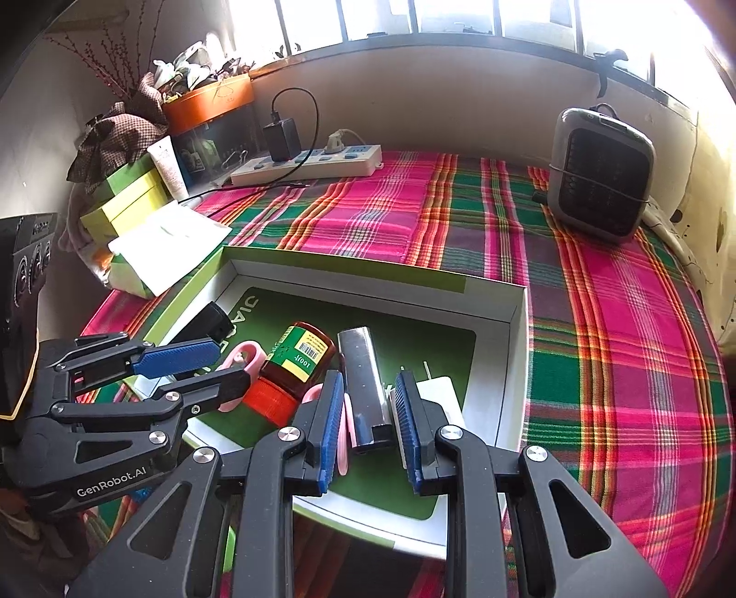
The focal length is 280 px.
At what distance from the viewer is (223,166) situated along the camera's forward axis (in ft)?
1.71

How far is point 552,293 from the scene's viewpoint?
0.626 feet

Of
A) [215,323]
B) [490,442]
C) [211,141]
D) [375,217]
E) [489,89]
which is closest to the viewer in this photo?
[490,442]

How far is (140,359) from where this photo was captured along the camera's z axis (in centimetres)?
12.3

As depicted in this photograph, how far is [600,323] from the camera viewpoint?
163mm

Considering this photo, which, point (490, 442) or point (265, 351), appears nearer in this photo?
point (490, 442)

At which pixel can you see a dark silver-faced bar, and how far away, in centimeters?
(363,386), 15.0 centimeters

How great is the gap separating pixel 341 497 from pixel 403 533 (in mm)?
37

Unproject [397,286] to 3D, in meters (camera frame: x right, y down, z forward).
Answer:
(0.021, -0.015, 0.187)

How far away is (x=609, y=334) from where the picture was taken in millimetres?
156

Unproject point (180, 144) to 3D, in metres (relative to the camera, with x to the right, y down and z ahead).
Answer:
(-0.402, -0.356, 0.435)

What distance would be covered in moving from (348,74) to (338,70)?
2.6cm

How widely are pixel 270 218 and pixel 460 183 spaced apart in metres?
0.24

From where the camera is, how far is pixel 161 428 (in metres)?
0.09

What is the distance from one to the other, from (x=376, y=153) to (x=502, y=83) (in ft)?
0.82

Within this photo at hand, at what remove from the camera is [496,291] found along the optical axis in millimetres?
160

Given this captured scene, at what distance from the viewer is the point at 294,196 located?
356 millimetres
